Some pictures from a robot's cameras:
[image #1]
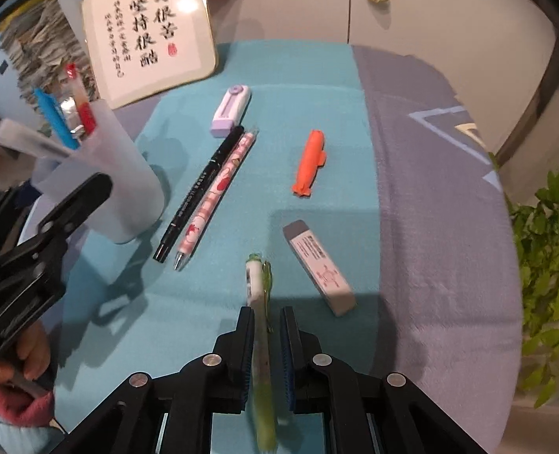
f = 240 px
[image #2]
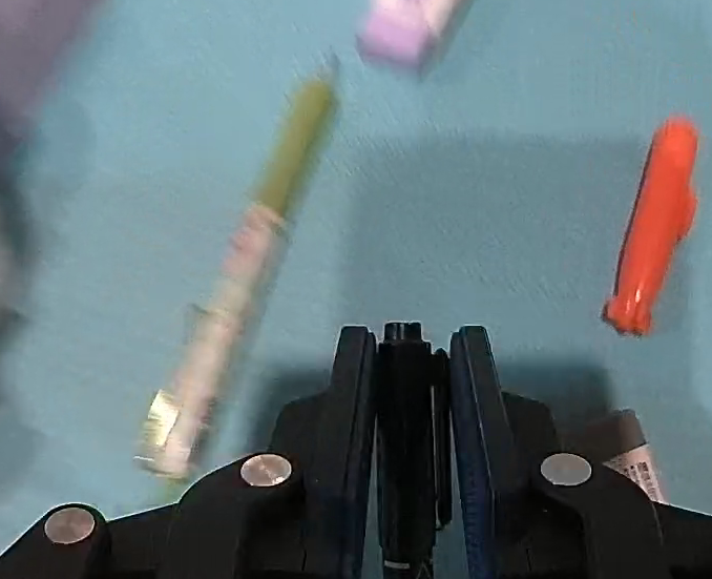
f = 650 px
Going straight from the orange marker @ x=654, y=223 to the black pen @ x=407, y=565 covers 110 millimetres.
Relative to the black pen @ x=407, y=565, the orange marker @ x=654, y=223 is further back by 43 millimetres.
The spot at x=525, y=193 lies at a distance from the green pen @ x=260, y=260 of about 76 millimetres.
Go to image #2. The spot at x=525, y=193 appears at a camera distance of 177 millimetres.
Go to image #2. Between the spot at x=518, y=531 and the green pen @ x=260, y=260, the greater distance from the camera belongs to the green pen @ x=260, y=260.
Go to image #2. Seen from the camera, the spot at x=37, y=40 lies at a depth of 204 millimetres.
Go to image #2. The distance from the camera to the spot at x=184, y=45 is 199 millimetres.
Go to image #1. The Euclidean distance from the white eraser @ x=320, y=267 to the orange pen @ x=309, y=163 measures 82 millimetres.
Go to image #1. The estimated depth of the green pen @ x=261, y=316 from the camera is 133 millimetres.
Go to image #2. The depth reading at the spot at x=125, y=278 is 175 millimetres.
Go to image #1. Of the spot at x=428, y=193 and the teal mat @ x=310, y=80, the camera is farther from the teal mat @ x=310, y=80.
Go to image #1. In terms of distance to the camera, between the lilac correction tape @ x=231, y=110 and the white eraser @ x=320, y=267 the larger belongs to the lilac correction tape.
